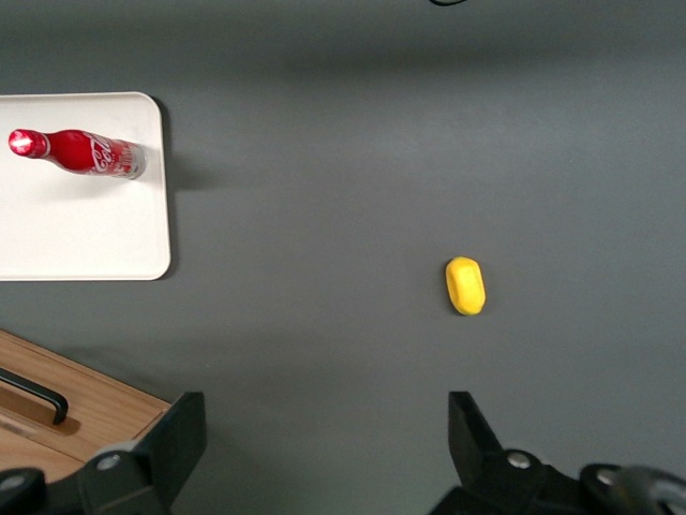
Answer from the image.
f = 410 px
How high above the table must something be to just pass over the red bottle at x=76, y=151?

Its top is 180 millimeters up.

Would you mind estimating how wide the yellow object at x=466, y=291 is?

About 47 millimeters, judging by the image.

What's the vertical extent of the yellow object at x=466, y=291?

Its top is 46 millimeters up.

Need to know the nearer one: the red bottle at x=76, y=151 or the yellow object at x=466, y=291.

The red bottle is closer.

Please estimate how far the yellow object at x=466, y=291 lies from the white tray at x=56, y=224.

About 603 millimeters, straight-line.

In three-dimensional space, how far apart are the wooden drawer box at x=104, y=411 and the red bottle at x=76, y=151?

Approximately 345 millimeters.

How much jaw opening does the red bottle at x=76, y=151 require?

48 millimeters wide.

